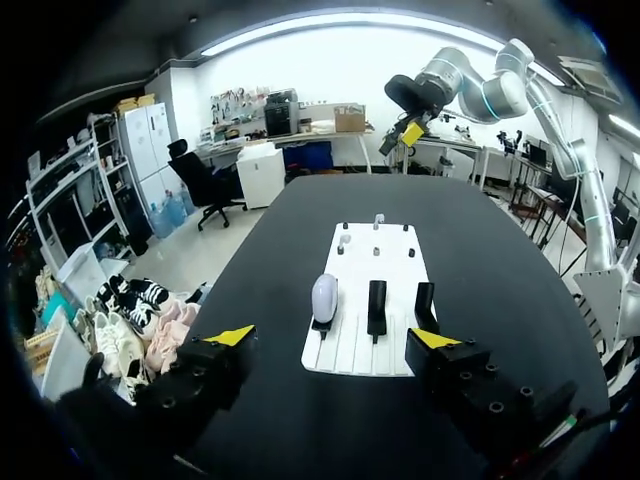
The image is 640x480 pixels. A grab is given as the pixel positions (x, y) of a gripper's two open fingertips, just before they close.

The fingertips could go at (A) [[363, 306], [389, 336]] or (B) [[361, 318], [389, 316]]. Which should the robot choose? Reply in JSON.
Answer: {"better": "B", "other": "finger_hits_object"}

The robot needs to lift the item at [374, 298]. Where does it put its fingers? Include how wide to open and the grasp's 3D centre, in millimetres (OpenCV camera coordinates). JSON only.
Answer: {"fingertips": [[358, 317], [393, 318]], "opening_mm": 42, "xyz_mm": [49, 79, 242]}

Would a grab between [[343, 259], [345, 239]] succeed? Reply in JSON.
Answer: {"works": true}

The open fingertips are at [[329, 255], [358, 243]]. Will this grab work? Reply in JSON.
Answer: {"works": true}

